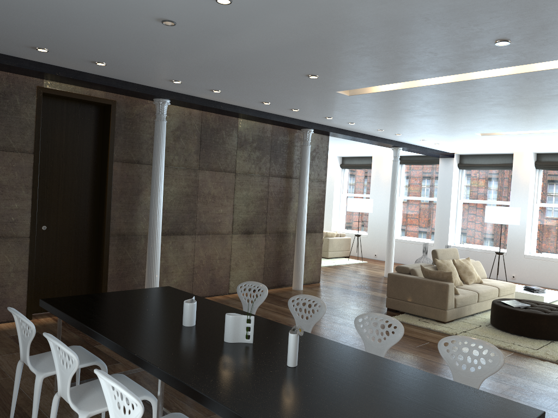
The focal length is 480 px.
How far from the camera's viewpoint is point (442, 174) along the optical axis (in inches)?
490

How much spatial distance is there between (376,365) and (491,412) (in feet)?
2.30

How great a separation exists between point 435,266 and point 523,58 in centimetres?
430

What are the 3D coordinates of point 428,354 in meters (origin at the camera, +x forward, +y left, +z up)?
(5.44, -1.69, -1.64)

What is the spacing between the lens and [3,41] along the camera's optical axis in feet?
15.2

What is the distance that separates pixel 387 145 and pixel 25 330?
852 centimetres

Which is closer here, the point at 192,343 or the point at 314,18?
the point at 192,343

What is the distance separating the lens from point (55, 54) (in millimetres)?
4979

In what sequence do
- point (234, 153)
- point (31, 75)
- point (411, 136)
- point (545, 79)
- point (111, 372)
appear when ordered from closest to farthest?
point (111, 372) → point (545, 79) → point (31, 75) → point (234, 153) → point (411, 136)

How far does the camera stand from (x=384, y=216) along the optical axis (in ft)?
44.8

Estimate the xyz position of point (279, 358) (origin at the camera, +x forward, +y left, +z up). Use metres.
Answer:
(2.84, 0.00, -0.88)

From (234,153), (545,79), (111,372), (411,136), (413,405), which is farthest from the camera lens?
(411,136)

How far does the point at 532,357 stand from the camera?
5535 mm

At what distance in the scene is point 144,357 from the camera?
272 cm

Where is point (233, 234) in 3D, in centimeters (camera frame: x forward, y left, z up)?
(795, 75, -42)

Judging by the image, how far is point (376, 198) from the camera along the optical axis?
45.5 feet

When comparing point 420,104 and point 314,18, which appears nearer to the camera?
point 314,18

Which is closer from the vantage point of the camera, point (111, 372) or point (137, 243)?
point (111, 372)

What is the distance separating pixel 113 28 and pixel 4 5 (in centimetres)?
79

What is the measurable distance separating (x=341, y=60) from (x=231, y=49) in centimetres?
104

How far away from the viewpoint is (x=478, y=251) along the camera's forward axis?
1171 cm

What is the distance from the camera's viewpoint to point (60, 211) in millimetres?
6237

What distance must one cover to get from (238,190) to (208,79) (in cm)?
258
